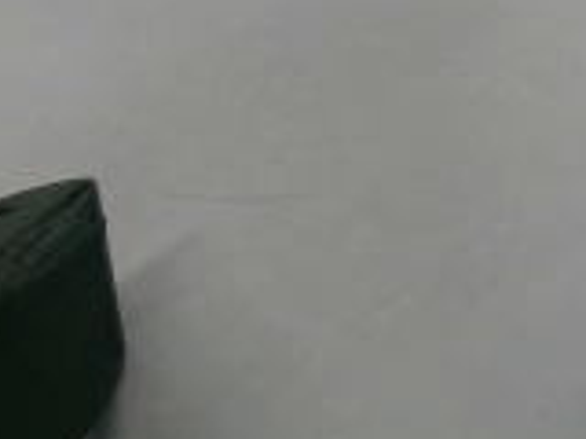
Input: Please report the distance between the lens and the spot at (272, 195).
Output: Roughly 10.7 cm from the viewpoint.
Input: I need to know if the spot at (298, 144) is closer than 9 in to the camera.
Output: Yes
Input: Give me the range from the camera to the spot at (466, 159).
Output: 10.4 cm.
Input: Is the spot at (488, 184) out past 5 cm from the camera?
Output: Yes
